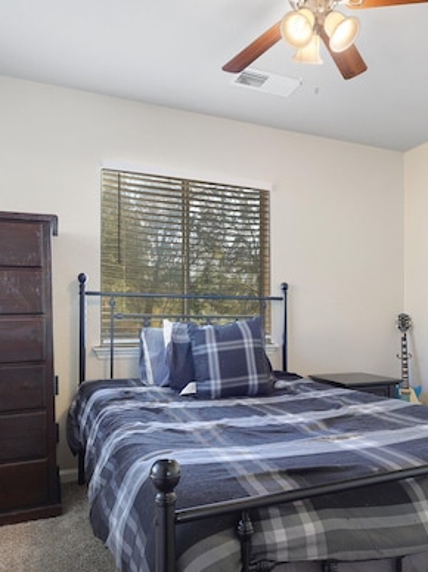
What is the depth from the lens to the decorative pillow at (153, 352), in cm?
262.8
